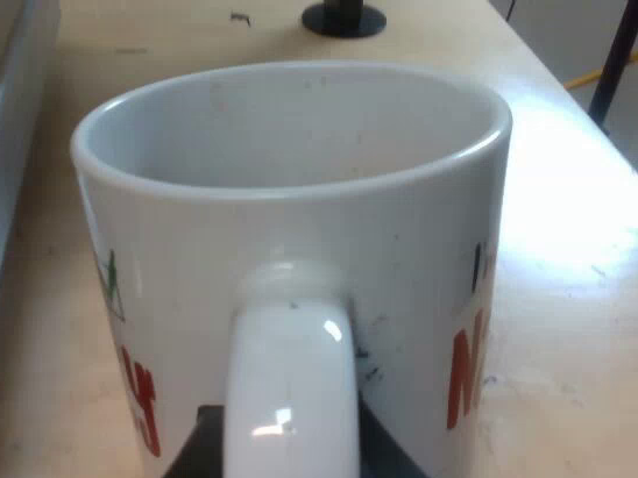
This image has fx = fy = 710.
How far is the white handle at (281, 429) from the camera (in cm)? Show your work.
Actual size ~ 1.7 cm
Edge pixels: (224, 429), (358, 429)
Apparent size = 358 - 224 = 134 px
Distance from the camera = focal length * actual size / apparent size = 710 * 1.7 / 134 = 9.0 cm
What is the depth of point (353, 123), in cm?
17.2
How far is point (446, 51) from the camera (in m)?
0.409
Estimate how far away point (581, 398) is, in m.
0.226
